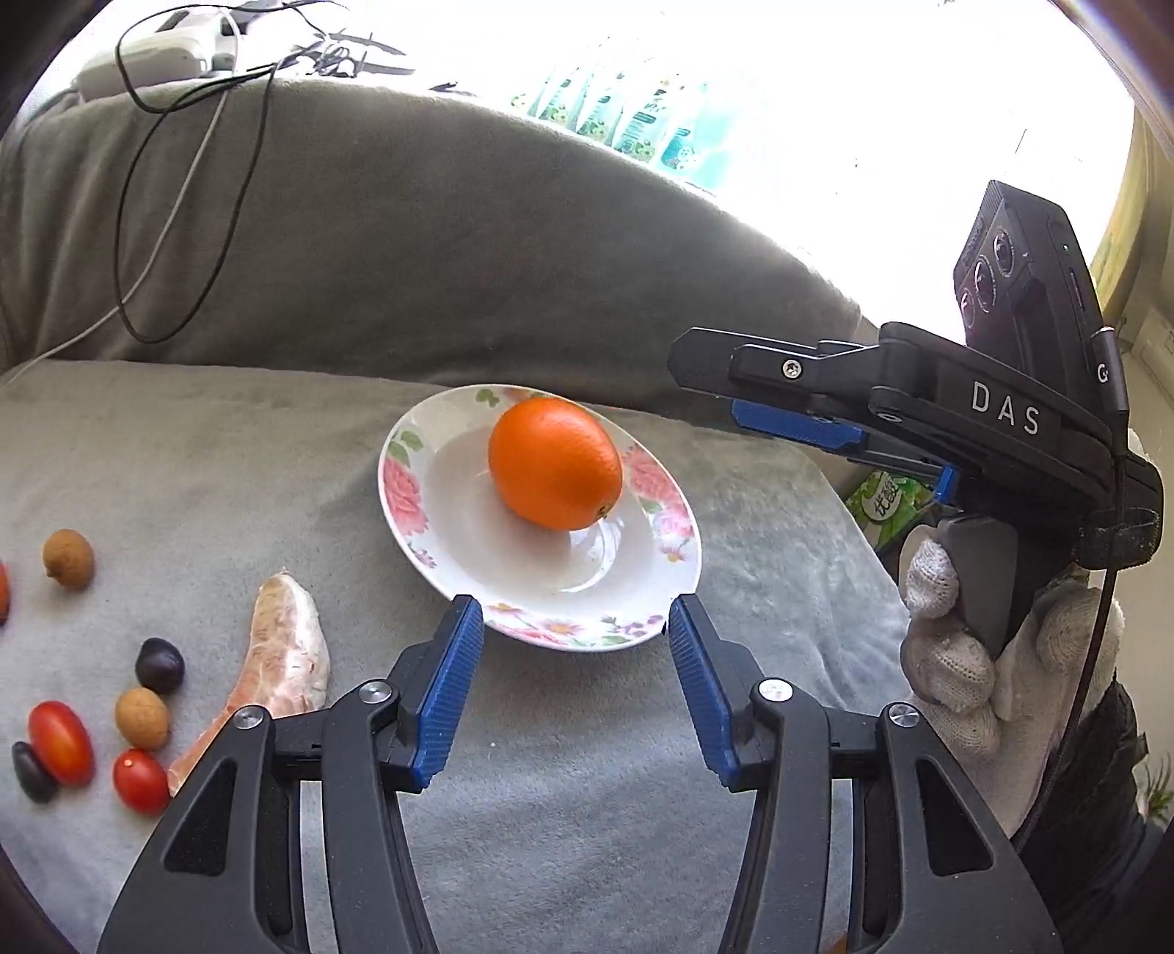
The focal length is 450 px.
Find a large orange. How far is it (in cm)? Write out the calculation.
Location: (556, 472)
Edges: (518, 403), (589, 525)
Apparent size = sqrt((589 - 518)^2 + (525 - 403)^2) = 141 px
True size ≈ 7.2 cm
Distance = focal length * true size / apparent size = 450 * 7.2 / 141 = 23.0 cm
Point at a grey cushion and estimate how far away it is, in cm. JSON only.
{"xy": [577, 823], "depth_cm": 14.5}
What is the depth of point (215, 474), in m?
0.181
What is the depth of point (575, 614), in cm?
20.7
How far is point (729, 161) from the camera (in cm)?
51.0
